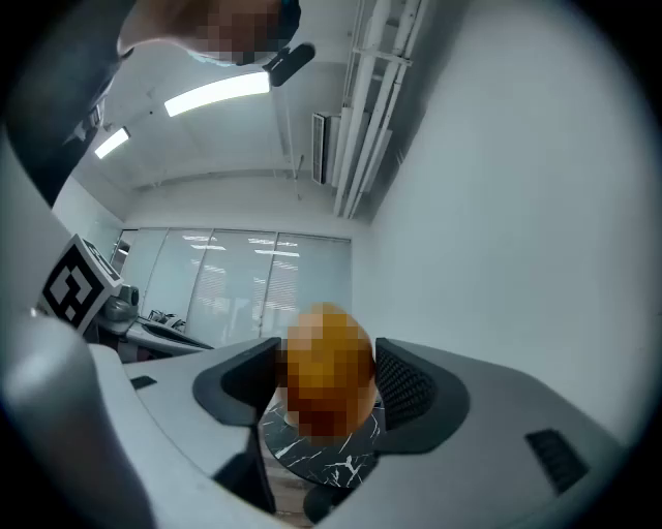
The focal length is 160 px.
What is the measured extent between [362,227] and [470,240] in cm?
184.2

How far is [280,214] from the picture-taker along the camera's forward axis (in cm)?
231.6

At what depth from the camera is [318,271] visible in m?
2.08

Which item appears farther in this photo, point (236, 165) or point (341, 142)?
point (236, 165)

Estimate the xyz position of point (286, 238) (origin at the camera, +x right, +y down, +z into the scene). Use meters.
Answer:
(-0.658, -0.353, 2.207)

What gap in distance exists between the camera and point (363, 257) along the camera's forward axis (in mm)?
2189

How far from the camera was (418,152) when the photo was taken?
3.445ft

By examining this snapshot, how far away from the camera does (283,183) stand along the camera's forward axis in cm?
255.3

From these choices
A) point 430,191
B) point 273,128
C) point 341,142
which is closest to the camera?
point 430,191

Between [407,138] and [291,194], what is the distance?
6.236ft

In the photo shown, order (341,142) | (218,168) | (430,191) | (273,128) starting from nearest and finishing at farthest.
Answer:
(430,191) < (341,142) < (273,128) < (218,168)

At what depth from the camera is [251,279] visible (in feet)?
6.33

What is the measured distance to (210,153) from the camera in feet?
6.49

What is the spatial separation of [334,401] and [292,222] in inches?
94.17

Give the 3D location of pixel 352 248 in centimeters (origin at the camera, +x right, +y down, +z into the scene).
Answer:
(30.0, -20.1, 223.1)

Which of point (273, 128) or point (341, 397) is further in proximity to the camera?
point (273, 128)

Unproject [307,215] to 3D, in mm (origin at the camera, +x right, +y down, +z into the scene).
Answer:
(-368, -732, 2361)

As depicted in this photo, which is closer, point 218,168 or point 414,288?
point 414,288

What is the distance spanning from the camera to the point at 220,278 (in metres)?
1.87

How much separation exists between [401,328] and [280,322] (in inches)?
53.43

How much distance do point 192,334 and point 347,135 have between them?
2.96 metres

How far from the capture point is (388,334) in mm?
1330

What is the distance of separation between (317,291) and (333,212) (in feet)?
4.17
